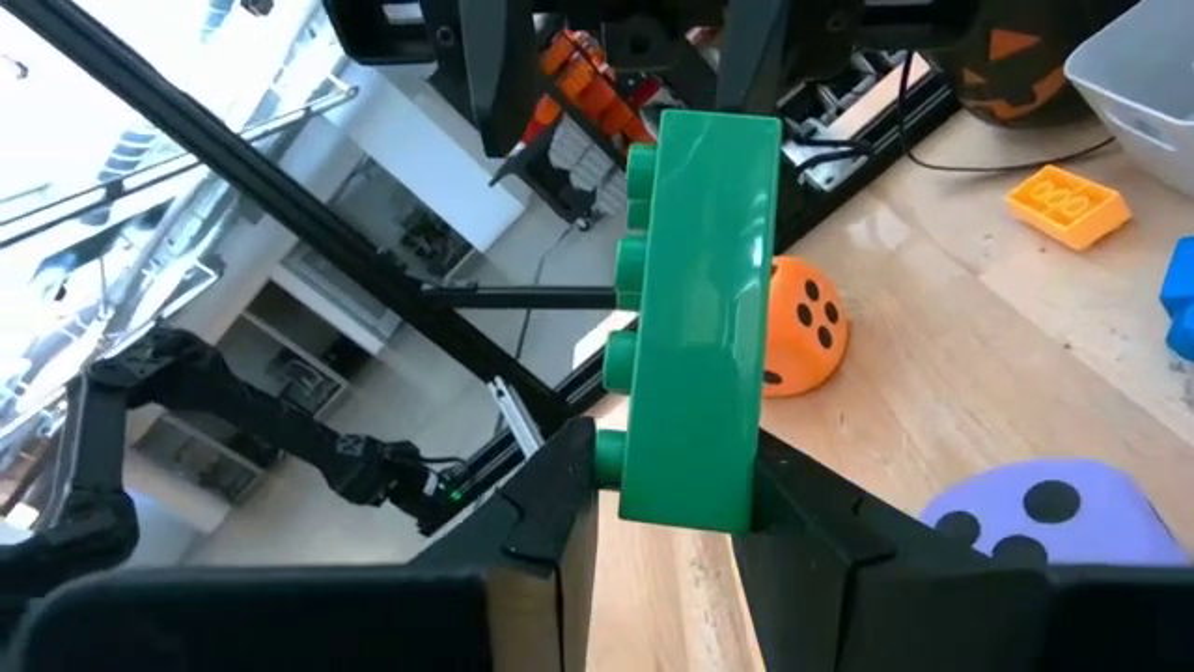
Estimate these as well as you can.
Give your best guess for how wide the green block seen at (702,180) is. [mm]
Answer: Around 18 mm, I'd say.
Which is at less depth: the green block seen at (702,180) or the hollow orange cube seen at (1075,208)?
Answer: the green block
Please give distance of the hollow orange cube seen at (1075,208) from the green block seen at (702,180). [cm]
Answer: About 38.2 cm apart.
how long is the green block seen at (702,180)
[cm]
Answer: Approximately 6.3 cm.
